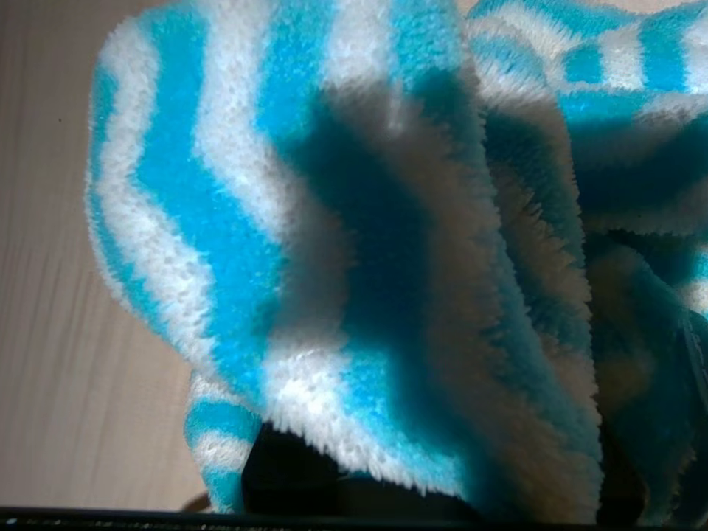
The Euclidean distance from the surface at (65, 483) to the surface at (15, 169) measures 14.7 centimetres.
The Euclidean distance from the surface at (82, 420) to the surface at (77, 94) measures 14.4 centimetres.
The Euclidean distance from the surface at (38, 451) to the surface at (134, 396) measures 6.8 centimetres.
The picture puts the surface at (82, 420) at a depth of 21.7 centimetres.
